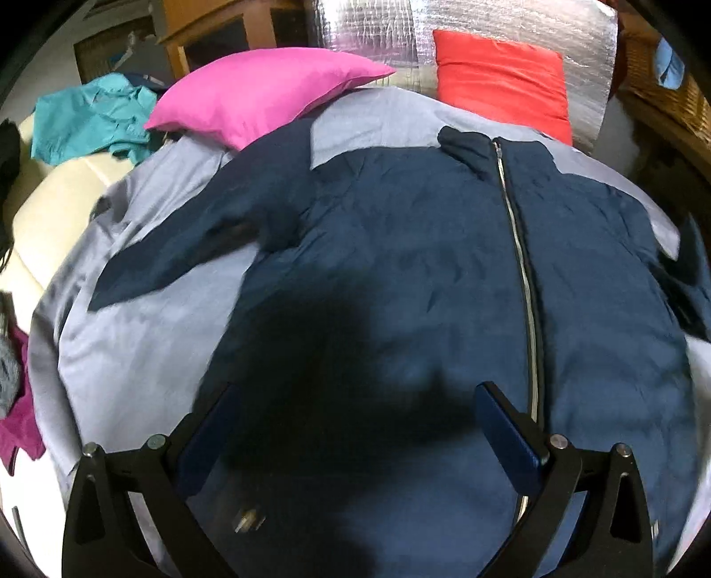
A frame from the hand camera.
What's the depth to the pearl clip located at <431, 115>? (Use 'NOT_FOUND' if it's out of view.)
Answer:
NOT_FOUND
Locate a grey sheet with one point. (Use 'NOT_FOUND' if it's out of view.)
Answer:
<147, 337>
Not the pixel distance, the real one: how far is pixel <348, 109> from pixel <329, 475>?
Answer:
0.533 m
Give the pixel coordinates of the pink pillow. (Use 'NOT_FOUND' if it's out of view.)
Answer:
<262, 98>
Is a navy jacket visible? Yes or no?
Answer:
yes
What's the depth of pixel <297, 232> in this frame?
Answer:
0.230 m
